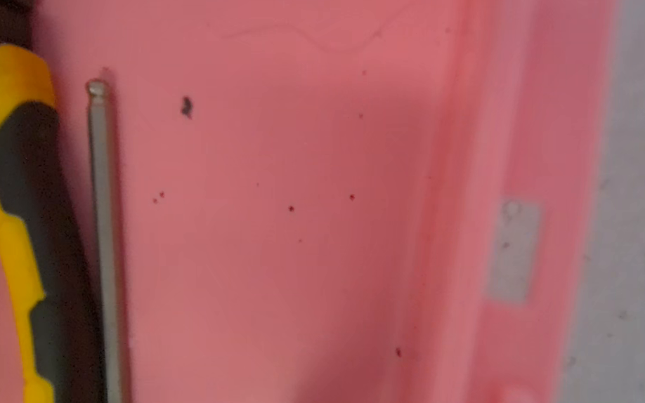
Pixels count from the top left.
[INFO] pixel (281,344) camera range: 11 centimetres.
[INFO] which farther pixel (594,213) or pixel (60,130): Pixel (60,130).
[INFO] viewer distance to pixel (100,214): 12 centimetres.
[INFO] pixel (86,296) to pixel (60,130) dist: 4 centimetres.
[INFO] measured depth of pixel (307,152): 11 centimetres.
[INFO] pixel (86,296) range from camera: 12 centimetres.
